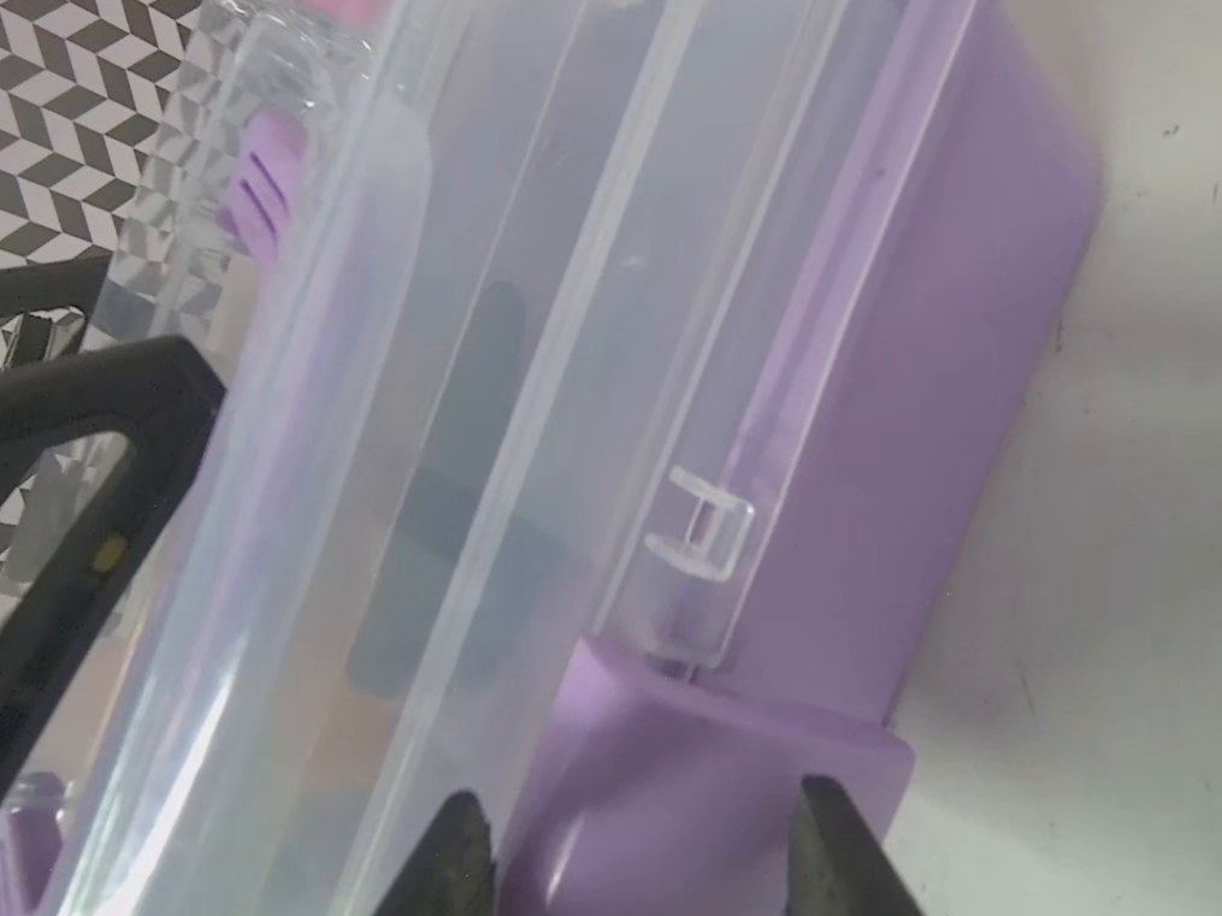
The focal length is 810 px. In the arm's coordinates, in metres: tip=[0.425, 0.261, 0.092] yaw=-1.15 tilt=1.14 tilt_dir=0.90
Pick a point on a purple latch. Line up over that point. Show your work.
Purple latch: pixel (701, 784)
Where the gripper would land: (601, 823)
Offset right in the picture ≈ 0.005 m
Offset up in the picture ≈ 0.004 m
Picture right, in the arm's axes = (cos(yaw), sin(yaw)) = (cos(-1.15), sin(-1.15)) = (0.408, -0.913)
Picture up, in the arm's axes = (-sin(yaw), cos(yaw)) = (0.913, 0.408)
Move = offset right × picture right + offset up × picture up = 0.005 × (0.408, -0.913) + 0.004 × (0.913, 0.408) = (0.006, -0.003) m
Goal = tip + move = (0.425, 0.261) + (0.006, -0.003) = (0.431, 0.258) m
Distance to move = √(0.006² + (-0.003)²) = 0.007 m
Lined up already (within 0.02 m)? 0.007 < 0.02, so yes
